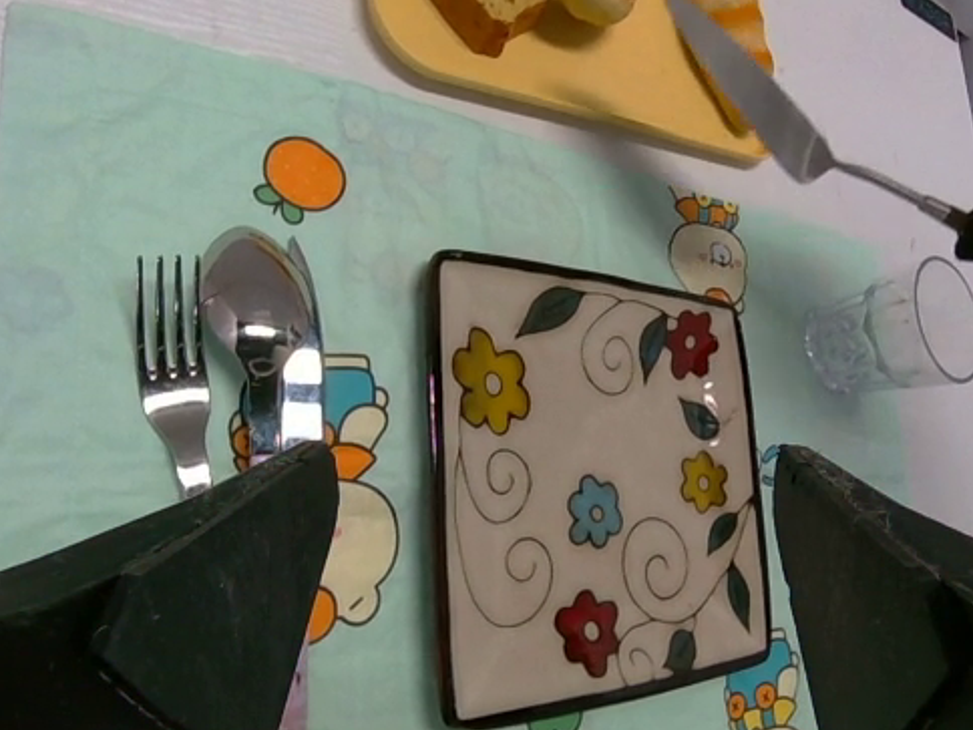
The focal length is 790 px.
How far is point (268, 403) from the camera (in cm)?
31.3
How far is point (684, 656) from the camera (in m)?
0.409
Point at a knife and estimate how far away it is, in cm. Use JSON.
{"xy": [799, 145], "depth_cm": 41.0}
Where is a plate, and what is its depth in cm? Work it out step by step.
Position in the image: (602, 535)
Endpoints: (590, 272), (607, 702)
Size in pixels = √((607 − 590)² + (702 − 272)²) = 430 px
Actual size ≈ 21.2 cm
Depth = focal length × actual size ÷ size in pixels = 790 × 21.2 ÷ 430 = 38.9 cm
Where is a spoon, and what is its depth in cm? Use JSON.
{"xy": [254, 286], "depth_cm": 31.4}
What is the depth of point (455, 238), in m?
0.387
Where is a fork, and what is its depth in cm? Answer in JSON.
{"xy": [173, 385], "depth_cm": 29.4}
